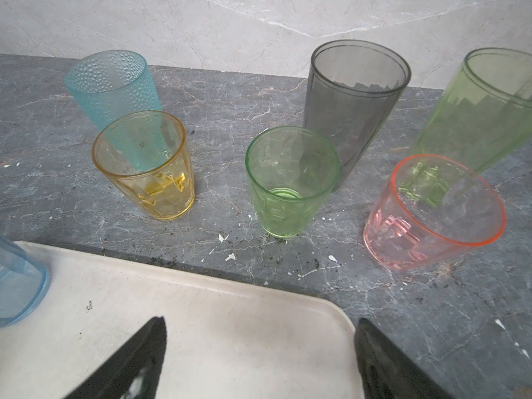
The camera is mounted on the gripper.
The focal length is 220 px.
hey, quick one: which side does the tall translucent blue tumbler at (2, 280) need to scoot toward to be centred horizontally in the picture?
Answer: Right
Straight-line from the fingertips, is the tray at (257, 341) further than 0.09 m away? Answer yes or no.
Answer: Yes
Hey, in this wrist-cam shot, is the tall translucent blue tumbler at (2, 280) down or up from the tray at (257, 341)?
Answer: Up
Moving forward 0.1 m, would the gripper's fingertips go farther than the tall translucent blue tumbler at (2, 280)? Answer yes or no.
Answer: Yes
